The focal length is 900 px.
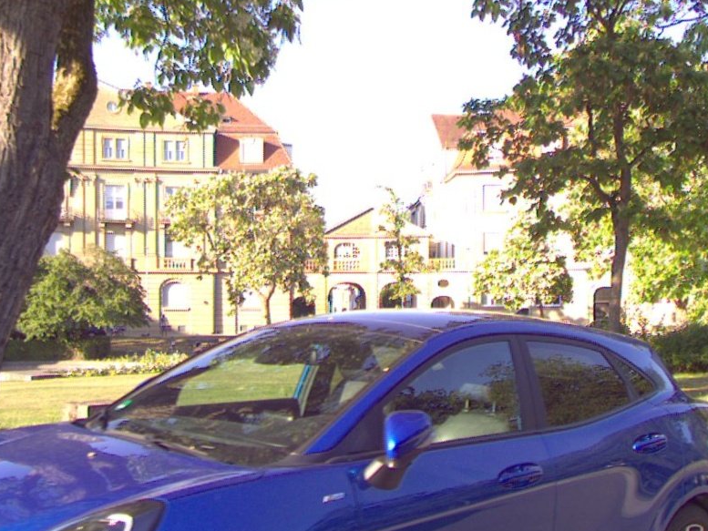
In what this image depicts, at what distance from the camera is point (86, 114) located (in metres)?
9.39

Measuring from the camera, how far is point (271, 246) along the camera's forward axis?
69137 mm

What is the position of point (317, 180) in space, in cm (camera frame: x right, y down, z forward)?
(-275, -574, 6422)

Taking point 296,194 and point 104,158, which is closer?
point 296,194

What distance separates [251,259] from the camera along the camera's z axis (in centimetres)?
5844

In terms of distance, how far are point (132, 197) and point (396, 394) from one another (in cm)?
7703

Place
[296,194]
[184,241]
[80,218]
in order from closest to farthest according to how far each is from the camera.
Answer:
[296,194]
[184,241]
[80,218]

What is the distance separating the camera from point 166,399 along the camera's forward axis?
3.67 m

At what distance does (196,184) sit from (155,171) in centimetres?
1618

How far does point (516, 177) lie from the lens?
16562mm

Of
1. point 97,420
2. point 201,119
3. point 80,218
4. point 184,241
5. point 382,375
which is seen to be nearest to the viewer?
point 382,375

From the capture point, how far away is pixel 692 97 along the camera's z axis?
16124 mm

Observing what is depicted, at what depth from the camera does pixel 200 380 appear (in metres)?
3.74

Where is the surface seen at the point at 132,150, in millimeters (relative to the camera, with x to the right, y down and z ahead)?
(-19337, -9560, 77726)

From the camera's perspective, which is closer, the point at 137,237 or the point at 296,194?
the point at 296,194

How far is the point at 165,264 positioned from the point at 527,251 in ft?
107

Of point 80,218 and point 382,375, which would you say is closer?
point 382,375

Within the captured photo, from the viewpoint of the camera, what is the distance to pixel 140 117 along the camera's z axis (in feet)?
38.2

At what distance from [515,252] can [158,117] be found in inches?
2009

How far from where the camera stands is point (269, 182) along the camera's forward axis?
2331 inches

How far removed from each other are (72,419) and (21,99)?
5029mm

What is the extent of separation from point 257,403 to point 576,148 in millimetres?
12437

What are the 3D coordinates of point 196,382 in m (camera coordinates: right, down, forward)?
(-0.66, 0.47, 3.72)
